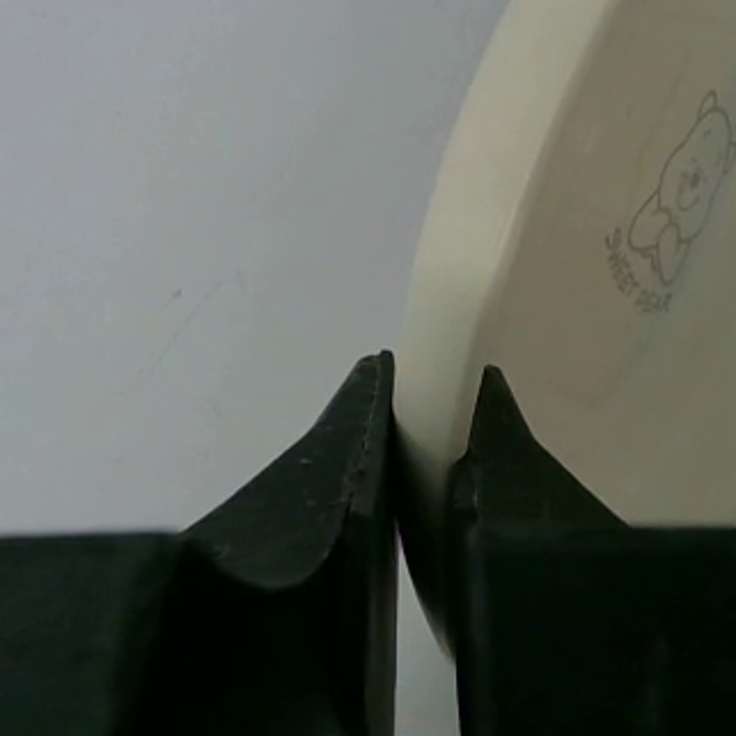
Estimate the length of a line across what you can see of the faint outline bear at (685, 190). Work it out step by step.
Actual size ≈ 3.4 cm
Edge pixels: (649, 260), (725, 113)
Size in pixels = √((725 - 649)² + (260 - 113)²) = 165 px
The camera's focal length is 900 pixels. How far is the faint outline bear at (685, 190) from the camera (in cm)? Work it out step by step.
Depth = focal length · actual size / size in pixels = 900 · 3.4 / 165 = 18.5 cm
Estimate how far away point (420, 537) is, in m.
0.109
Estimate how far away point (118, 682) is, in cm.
3.4
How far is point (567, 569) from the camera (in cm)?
3.3
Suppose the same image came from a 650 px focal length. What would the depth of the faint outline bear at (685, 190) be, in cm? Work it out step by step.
Depth = focal length · actual size / size in pixels = 650 · 3.4 / 165 = 13.4 cm
